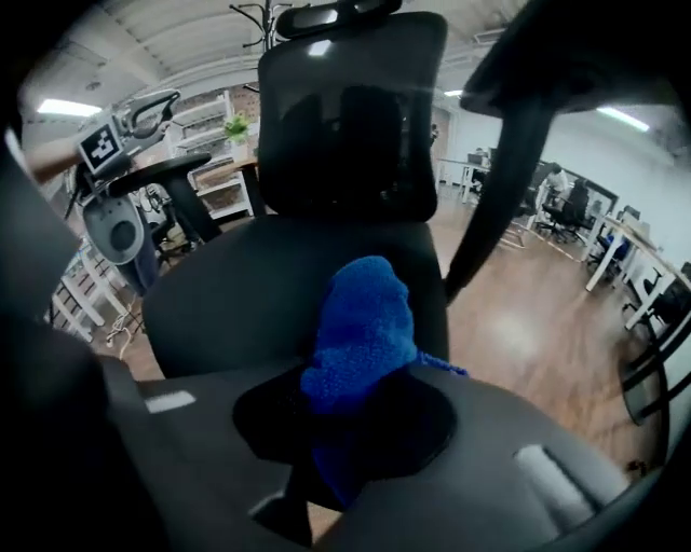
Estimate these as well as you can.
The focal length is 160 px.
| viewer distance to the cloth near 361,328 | 0.082 m |
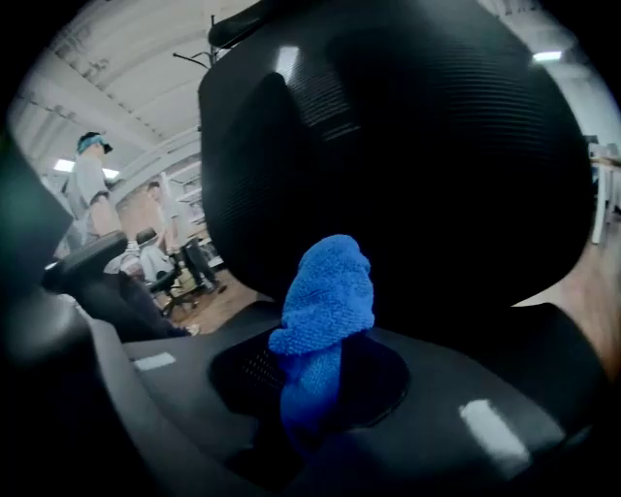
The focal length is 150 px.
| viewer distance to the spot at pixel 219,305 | 1.280 m |
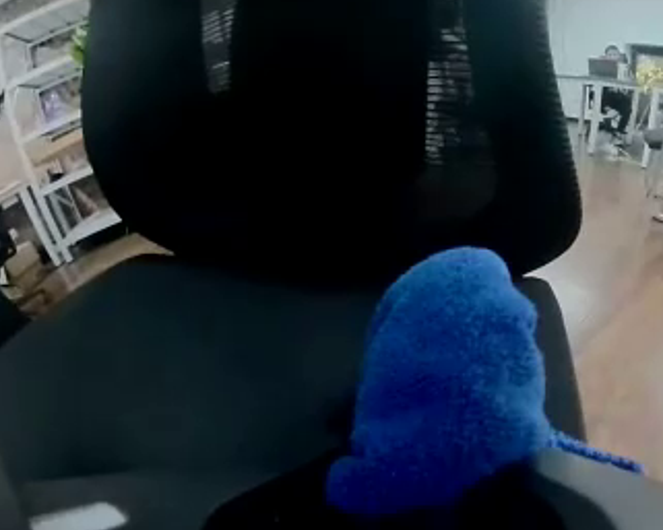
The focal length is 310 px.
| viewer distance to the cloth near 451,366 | 0.082 m |
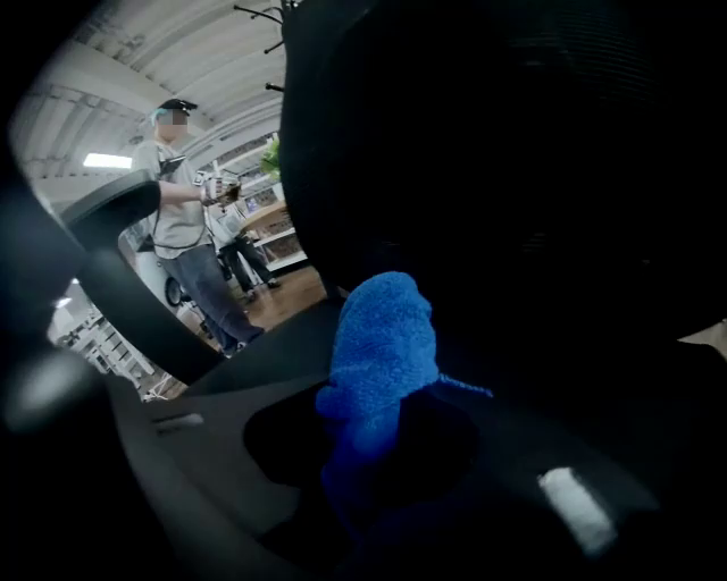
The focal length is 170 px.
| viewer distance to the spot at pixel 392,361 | 0.073 m |
